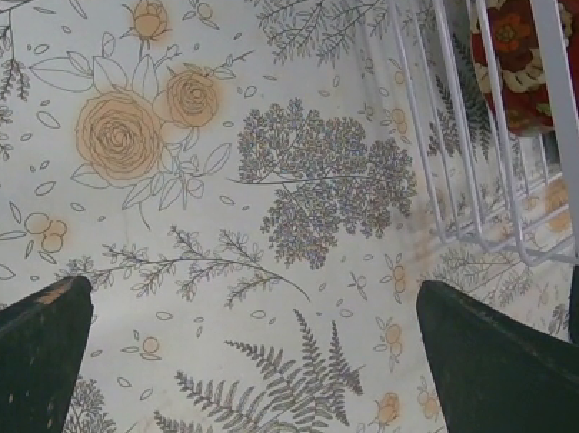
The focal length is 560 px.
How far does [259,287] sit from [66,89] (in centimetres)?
12.9

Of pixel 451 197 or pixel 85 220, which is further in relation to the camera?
pixel 451 197

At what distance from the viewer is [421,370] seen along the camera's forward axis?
35.4cm

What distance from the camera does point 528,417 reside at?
0.092m

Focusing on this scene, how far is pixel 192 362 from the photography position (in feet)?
0.844

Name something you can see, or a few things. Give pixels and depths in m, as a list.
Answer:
- dish rack (548,52): 0.245 m

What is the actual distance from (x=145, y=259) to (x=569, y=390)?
19.4cm

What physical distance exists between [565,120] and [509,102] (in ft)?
0.384

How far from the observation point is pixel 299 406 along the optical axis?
0.294 meters

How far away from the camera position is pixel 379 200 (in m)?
0.337

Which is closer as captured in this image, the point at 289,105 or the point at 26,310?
the point at 26,310

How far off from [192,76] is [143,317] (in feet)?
0.373

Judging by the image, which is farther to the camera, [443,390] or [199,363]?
[199,363]

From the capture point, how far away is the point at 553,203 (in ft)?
1.501

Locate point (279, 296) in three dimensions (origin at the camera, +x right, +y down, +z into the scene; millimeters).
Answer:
(-5, 41, 289)

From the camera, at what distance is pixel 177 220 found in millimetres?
256

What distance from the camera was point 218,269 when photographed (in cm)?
26.7

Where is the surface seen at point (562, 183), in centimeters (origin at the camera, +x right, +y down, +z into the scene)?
(22.1, -2.6, 46.4)
